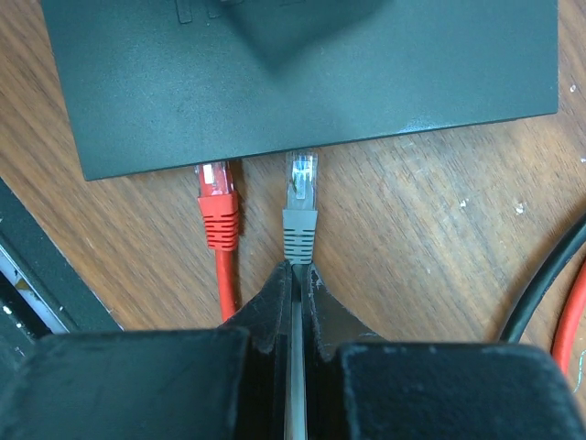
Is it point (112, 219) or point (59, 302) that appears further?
point (59, 302)

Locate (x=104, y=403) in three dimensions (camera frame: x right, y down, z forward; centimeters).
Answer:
(-1.7, 1.5, 3.0)

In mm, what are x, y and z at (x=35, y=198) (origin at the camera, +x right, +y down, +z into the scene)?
(-115, -12, 154)

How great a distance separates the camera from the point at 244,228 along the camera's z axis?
0.494 ft

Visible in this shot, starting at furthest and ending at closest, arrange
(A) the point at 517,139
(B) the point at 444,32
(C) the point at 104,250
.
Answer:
(C) the point at 104,250 → (A) the point at 517,139 → (B) the point at 444,32

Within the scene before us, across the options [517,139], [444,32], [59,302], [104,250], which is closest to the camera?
[444,32]

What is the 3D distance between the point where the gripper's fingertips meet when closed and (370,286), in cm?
3.2

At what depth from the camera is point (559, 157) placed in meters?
0.137

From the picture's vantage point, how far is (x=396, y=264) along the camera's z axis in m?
0.149

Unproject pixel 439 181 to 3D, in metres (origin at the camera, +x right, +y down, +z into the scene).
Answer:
(0.055, -0.018, 0.141)

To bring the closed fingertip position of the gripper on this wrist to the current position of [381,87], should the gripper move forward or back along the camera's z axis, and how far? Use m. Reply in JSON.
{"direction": "back", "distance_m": 0.038}

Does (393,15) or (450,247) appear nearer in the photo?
(393,15)

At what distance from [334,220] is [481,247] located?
0.061 meters

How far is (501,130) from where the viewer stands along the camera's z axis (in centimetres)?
13.6

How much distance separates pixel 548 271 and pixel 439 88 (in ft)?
0.281

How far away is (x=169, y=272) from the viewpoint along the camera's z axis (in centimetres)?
15.7

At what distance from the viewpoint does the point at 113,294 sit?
0.527 feet

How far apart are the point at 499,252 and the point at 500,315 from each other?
28 millimetres

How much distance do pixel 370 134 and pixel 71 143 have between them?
12.2 centimetres

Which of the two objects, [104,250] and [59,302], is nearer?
[104,250]

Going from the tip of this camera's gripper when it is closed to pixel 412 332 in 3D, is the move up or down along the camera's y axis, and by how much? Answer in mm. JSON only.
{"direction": "down", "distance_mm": 28}

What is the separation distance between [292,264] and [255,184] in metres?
0.036

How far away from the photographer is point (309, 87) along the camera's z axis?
0.113 meters

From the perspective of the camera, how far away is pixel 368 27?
0.109 meters

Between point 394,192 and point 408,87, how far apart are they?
4.4 cm

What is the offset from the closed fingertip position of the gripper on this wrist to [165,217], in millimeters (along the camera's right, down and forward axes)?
(-56, -21, 3)

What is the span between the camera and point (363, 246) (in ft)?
0.488
